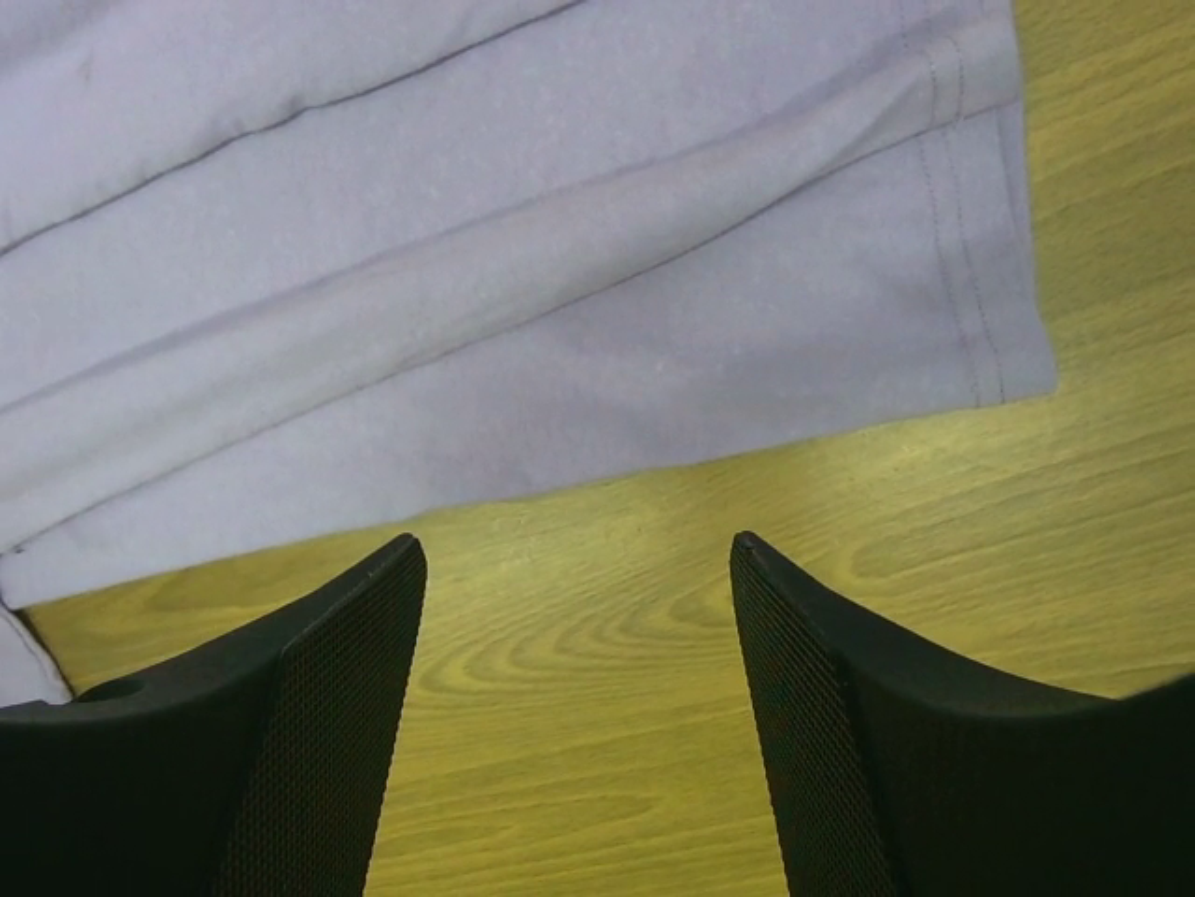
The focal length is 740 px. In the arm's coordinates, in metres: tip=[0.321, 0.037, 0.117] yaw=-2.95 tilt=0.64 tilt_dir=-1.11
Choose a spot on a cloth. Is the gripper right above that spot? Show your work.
Cloth: pixel (620, 238)
Where the gripper would land: (641, 435)
Offset right in the picture ≈ -0.007 m
Offset up in the picture ≈ 0.063 m
Picture right, in the arm's axes = (cos(yaw), sin(yaw)) = (cos(-2.95), sin(-2.95)) = (-0.982, -0.190)
Picture up, in the arm's axes = (-sin(yaw), cos(yaw)) = (0.190, -0.982)
Move = offset right * picture right + offset up * picture up = -0.007 * (-0.982, -0.190) + 0.063 * (0.190, -0.982) = (0.019, -0.061) m
New position = tip + move = (0.321, 0.037) + (0.019, -0.061) = (0.340, -0.024) m
Distance to move = sqrt(0.019^2 + (-0.061)^2) = 0.064 m
Lined up (within 0.02 m)? 0.064 >= 0.02, so no
